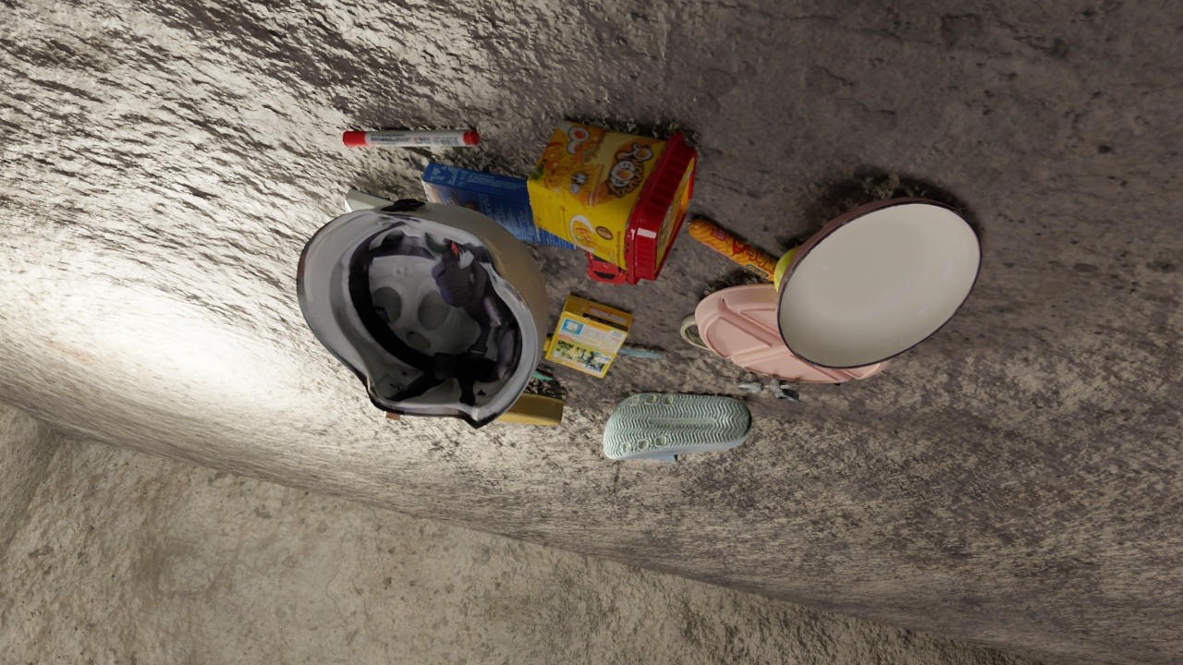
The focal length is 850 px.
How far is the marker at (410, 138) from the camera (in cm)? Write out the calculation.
Edges: (342, 139), (479, 137)
Actual size across the view ≈ 13.1 cm
Size in pixels = √((479 − 342)² + (139 − 137)²) = 137 px
Depth = focal length × actual size / size in pixels = 850 × 13.1 / 137 = 81.3 cm
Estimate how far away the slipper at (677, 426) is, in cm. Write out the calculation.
Edges: (605, 426), (751, 426)
Actual size across the view ≈ 22.4 cm
Size in pixels = 751 − 605 = 146 px
Depth = focal length × actual size / size in pixels = 850 × 22.4 / 146 = 130.4 cm
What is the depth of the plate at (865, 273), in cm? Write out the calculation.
Edges: (780, 281), (976, 280)
Actual size across the view ≈ 17.9 cm
Size in pixels = √((976 − 780)² + (281 − 280)²) = 196 px
Depth = focal length × actual size / size in pixels = 850 × 17.9 / 196 = 77.6 cm
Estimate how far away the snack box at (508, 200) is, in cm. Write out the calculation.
Edges: (421, 178), (574, 245)
Actual size across the view ≈ 17.3 cm
Size in pixels = √((574 − 421)² + (245 − 178)²) = 167 px
Depth = focal length × actual size / size in pixels = 850 × 17.3 / 167 = 88.1 cm
